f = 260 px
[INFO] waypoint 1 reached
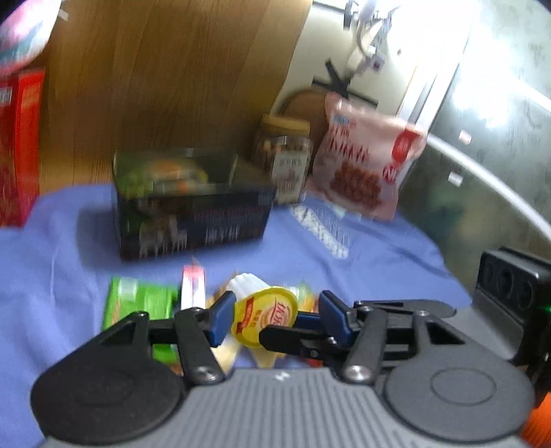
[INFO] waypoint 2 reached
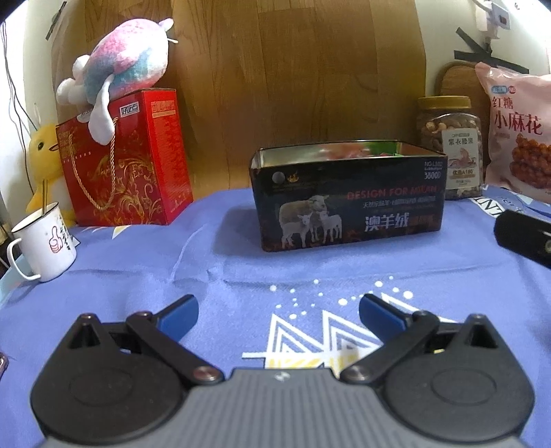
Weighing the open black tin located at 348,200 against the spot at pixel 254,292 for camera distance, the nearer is the spot at pixel 254,292.
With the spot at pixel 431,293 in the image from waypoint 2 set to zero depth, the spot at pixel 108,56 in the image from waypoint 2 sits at 0.04 m.
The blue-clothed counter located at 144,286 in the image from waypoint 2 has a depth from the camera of 0.21 m.
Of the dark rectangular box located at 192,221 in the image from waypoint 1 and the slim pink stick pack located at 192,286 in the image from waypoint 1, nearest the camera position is the slim pink stick pack.
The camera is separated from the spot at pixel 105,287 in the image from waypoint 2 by 0.21 m.
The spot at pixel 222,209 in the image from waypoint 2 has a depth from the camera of 0.34 m.
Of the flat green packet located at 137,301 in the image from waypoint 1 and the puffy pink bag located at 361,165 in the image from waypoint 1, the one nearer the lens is the flat green packet.
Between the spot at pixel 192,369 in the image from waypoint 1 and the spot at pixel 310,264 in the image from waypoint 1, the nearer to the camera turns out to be the spot at pixel 192,369 in the image from waypoint 1.
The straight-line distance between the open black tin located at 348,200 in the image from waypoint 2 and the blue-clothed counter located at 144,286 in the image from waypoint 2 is 0.20 m.
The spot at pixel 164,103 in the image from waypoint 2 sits 0.30 m from the camera.
